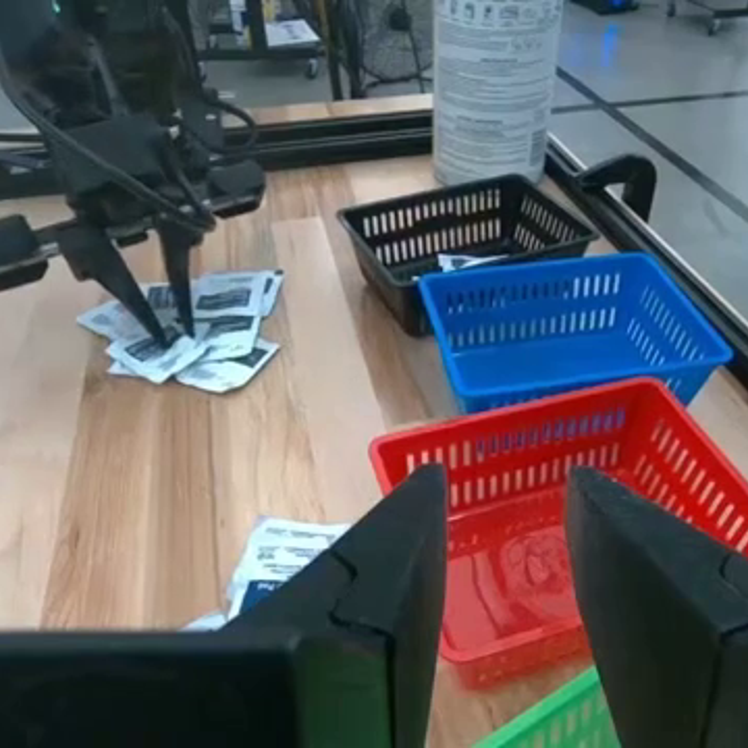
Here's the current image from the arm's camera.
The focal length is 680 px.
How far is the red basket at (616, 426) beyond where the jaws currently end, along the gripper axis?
0.222 m
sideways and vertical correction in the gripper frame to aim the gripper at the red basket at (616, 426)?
right by 0.078 m, then down by 0.093 m
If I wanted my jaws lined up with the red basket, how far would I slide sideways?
right by 0.078 m
